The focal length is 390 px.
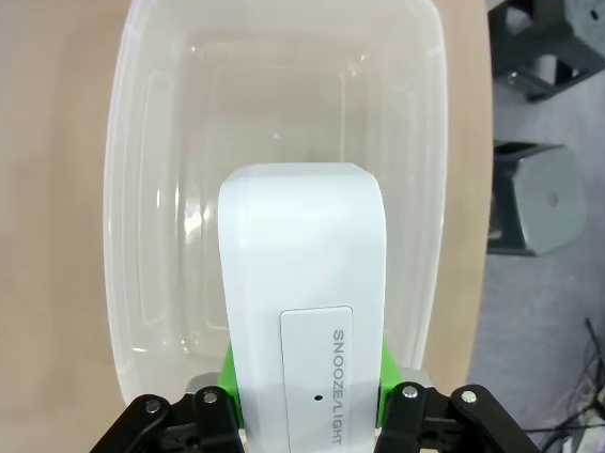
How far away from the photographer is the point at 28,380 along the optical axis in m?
0.327

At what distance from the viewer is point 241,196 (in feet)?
0.339

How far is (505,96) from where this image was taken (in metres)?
1.231

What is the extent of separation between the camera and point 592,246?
135.8 cm

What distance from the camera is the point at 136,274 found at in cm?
24.8

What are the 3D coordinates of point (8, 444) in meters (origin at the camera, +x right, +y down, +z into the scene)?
(-0.374, 0.273, 0.331)

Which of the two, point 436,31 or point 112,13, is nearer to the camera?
point 436,31

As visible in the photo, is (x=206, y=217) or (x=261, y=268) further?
(x=206, y=217)

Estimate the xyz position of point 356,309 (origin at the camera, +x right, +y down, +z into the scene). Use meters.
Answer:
(0.016, 0.024, 0.110)

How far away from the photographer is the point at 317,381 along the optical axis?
0.378 feet

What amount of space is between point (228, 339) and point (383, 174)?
20.3cm

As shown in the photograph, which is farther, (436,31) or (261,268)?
(436,31)

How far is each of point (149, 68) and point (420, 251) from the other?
0.745 ft

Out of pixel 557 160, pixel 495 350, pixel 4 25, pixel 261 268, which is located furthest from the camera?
pixel 495 350

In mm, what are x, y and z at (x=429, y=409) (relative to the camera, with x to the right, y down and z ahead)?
(39, 56, 105)

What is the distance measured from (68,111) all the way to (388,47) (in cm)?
28.7

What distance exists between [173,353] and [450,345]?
0.273 m

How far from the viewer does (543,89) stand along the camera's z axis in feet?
3.831

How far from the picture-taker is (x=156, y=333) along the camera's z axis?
299 mm

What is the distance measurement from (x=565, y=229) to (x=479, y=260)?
77.5cm

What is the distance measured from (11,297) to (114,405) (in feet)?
0.511

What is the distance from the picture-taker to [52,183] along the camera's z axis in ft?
1.019

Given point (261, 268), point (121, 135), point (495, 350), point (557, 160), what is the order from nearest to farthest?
point (261, 268) → point (121, 135) → point (557, 160) → point (495, 350)
